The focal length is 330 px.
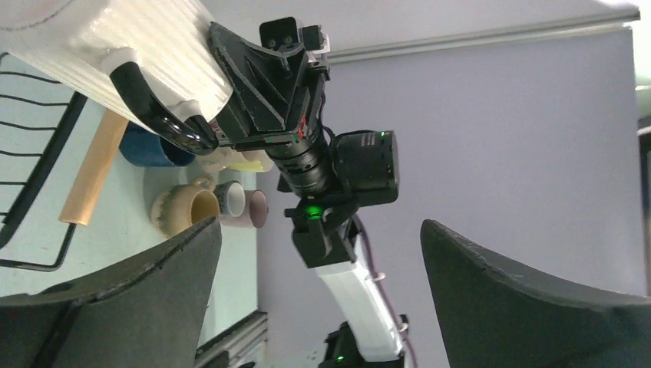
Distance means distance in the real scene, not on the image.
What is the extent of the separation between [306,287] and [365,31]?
0.695 meters

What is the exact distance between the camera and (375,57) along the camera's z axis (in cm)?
90.1

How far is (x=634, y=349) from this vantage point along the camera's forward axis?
49 millimetres

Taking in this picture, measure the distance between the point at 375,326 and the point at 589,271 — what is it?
65.6 centimetres

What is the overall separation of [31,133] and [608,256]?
1.093 metres

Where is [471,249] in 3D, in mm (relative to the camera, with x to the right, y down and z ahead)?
(44, 20, 100)

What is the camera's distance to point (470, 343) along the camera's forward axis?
0.316 feet

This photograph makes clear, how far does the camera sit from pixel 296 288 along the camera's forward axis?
94.8 cm

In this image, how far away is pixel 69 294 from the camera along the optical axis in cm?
6.2

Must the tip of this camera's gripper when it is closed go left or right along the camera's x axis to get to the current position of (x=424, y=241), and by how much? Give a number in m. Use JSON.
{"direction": "right", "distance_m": 0.043}

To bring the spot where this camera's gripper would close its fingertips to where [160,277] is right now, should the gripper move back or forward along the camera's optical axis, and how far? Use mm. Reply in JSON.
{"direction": "back", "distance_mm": 61}

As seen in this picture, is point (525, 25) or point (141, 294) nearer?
point (141, 294)

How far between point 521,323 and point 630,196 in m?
0.943

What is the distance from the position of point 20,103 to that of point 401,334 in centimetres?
54.8

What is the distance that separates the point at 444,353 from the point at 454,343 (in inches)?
33.91

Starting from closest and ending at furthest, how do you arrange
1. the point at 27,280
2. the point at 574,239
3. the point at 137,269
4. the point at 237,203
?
1. the point at 137,269
2. the point at 27,280
3. the point at 237,203
4. the point at 574,239

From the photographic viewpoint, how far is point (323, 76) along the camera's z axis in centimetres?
29.6

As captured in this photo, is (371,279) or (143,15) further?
(371,279)

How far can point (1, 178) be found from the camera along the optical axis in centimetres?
36.0

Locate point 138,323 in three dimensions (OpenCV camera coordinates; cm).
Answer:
(-4.5, 3.3, 7.8)

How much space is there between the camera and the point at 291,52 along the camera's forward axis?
0.271 metres

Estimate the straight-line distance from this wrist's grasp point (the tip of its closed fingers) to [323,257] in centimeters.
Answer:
22.1

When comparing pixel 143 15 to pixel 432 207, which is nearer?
pixel 143 15

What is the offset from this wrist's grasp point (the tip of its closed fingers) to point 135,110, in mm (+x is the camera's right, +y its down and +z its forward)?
(-90, -53, 7)

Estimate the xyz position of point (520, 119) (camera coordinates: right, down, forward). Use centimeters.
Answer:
(48.0, -16.5, 81.5)

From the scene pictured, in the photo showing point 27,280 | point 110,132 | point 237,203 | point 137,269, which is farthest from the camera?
point 237,203

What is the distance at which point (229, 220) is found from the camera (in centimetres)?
72.0
